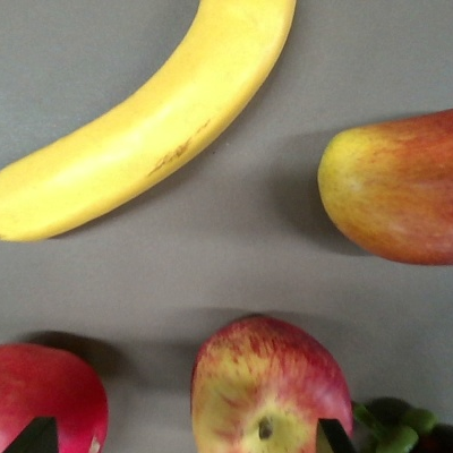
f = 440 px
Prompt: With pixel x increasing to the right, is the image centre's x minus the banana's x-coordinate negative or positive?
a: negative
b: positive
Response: b

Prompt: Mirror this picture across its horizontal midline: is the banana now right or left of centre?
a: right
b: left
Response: b

